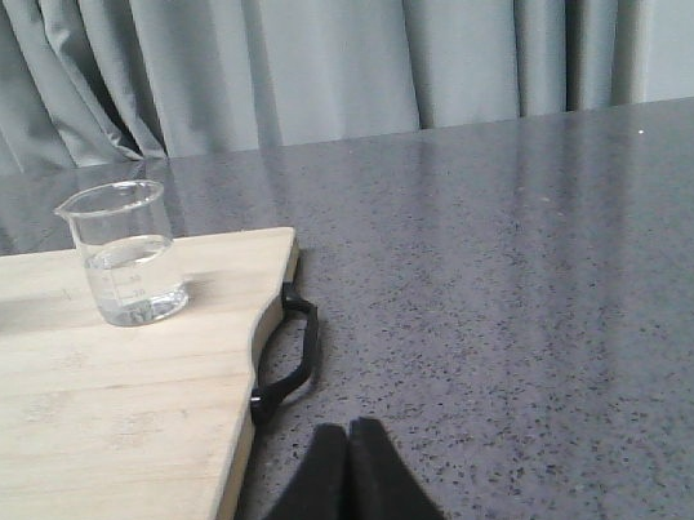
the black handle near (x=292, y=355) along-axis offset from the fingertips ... 183 millimetres
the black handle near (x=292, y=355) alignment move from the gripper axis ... Left 29 millimetres and down 66 millimetres
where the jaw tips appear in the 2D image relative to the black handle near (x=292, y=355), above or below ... Below
